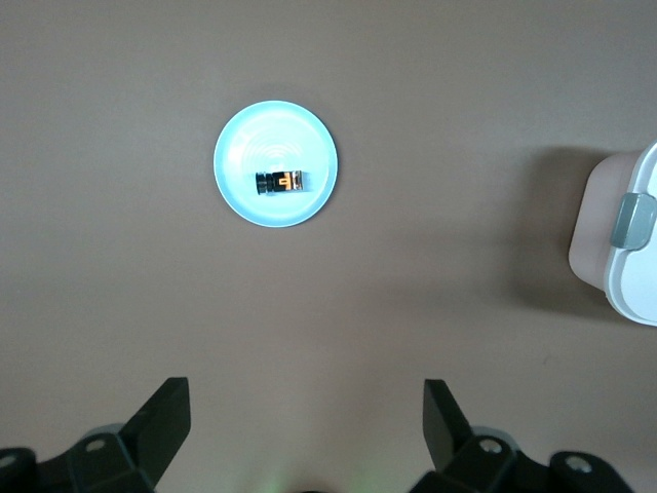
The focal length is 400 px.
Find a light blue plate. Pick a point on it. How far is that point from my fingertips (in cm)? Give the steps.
Where the fingertips would meet: at (306, 401), depth ≈ 16.4 cm
Light blue plate: at (272, 136), depth ≈ 59.5 cm
Forward = object depth − fingertip depth = 59.5 − 16.4 = 43.1 cm
Right of the fingertips ≈ -7.8 cm
Down from the fingertips ≈ -23.4 cm
Total distance = √(forward² + right² + down²) = √(43.1² + (-7.8)² + (-23.4)²) = 49.7 cm
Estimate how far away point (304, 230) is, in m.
0.627
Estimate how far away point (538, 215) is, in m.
0.615
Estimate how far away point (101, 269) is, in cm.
64.4
